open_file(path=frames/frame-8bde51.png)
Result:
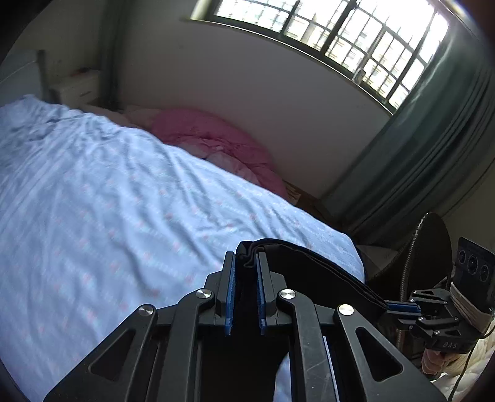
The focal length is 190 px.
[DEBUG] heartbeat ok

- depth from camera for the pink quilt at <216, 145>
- 108.8 centimeters from the camera.
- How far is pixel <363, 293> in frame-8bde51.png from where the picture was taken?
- Around 14.3 centimeters.
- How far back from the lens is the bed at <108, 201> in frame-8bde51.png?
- It's about 32.9 centimeters away.
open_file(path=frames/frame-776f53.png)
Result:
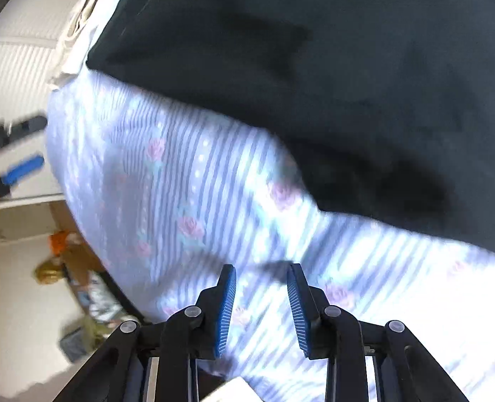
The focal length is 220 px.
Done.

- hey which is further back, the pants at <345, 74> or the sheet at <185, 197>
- The sheet, by depth.
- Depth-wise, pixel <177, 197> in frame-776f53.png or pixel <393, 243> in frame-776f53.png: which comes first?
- Closer: pixel <393, 243> in frame-776f53.png
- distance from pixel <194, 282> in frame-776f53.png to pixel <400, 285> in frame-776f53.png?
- Roughly 13.0 centimeters in a straight line.
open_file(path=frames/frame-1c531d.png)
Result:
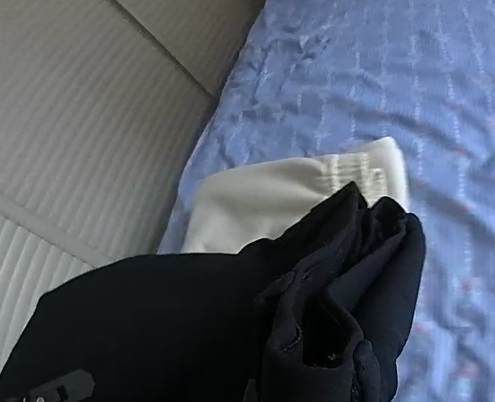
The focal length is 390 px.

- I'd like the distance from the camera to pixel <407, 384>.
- The camera is 34.5 centimeters from pixel <407, 384>.
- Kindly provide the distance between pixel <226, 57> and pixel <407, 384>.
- Roughly 167.0 centimeters.
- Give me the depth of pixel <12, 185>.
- Close to 97.7 centimeters.
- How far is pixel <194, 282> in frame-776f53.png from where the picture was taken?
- Pixel <194, 282> in frame-776f53.png sits about 14.4 centimeters away.
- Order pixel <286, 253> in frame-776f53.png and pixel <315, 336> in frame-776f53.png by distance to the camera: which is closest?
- Pixel <315, 336> in frame-776f53.png is nearer the lens.
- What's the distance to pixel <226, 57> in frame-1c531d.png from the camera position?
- Roughly 175.0 centimeters from the viewpoint.
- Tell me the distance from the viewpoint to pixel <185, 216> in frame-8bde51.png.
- Estimated at 38.8 centimeters.
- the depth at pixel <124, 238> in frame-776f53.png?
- Roughly 19.4 centimeters from the viewpoint.
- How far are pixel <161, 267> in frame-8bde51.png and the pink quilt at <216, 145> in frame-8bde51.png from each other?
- It's about 92.7 centimeters.
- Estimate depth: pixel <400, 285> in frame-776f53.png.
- Somewhere near 8.5 centimeters.
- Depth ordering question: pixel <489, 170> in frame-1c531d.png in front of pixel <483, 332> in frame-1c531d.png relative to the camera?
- No.
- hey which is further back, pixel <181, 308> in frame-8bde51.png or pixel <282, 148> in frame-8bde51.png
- Pixel <282, 148> in frame-8bde51.png, I'd say.
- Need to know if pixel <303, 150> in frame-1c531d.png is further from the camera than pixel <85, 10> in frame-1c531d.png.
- No.
